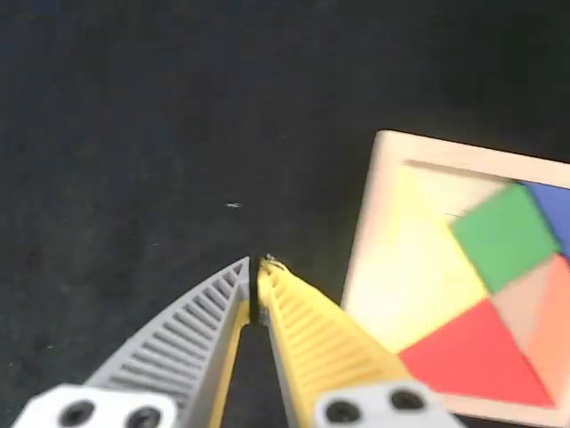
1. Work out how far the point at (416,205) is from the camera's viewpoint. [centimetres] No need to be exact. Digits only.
17
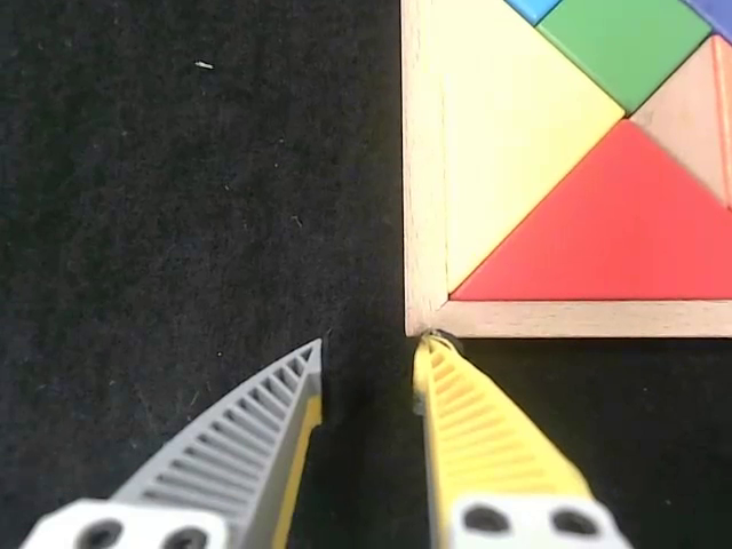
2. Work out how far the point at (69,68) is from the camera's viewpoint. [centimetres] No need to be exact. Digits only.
15
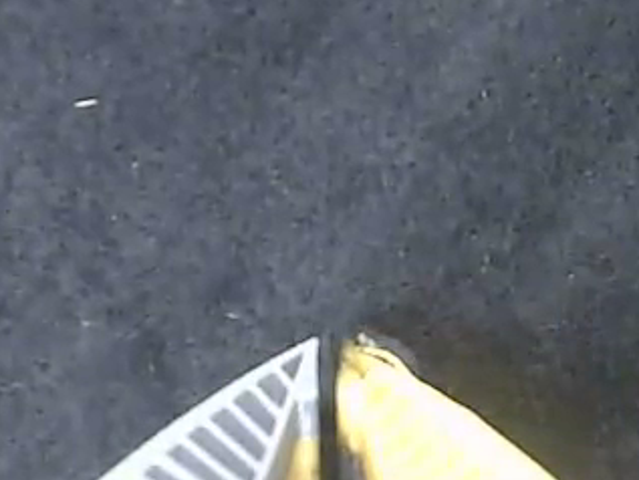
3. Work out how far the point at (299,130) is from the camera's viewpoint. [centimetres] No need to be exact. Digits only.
13
